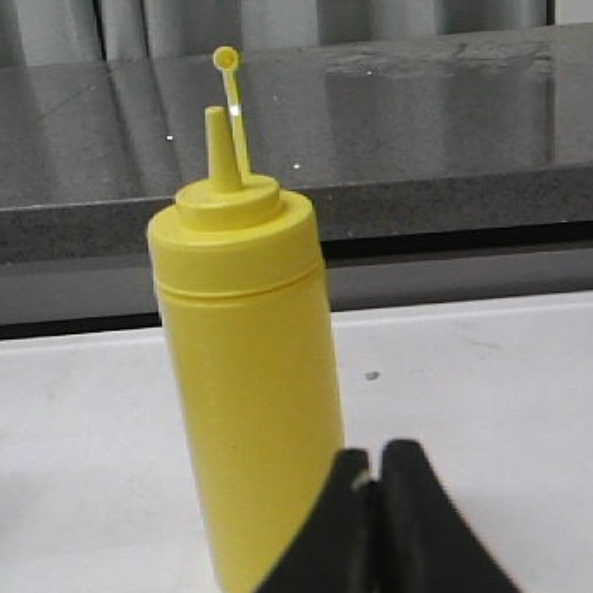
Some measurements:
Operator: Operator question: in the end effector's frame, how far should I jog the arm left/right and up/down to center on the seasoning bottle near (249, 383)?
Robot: The gripper should go 50 millimeters to the left and 71 millimeters down.
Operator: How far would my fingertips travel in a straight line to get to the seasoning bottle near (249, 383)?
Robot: Close to 193 millimeters.
